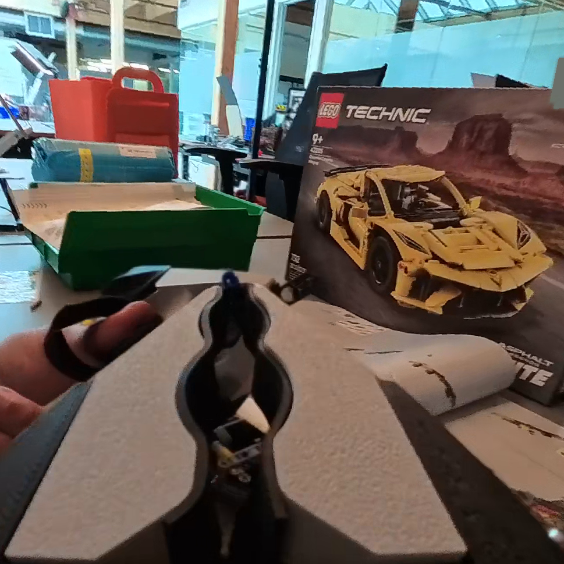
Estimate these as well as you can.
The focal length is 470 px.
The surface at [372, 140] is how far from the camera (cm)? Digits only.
58.3

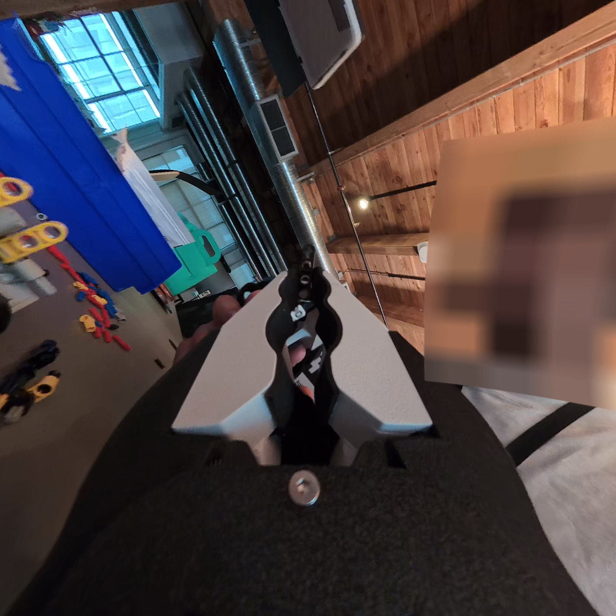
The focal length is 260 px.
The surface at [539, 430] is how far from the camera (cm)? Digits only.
23.8

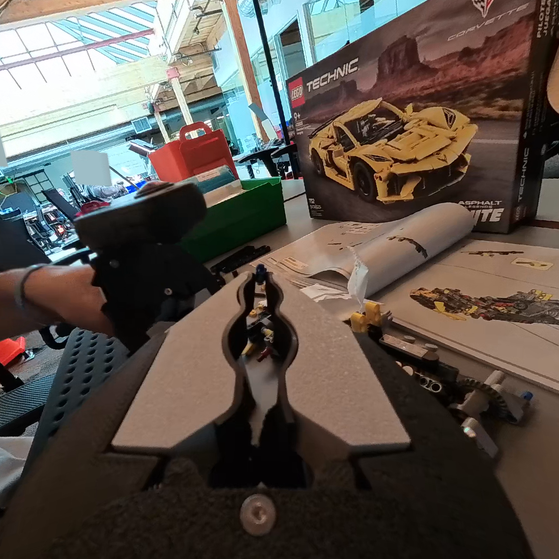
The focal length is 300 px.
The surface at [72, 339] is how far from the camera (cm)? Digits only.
42.3

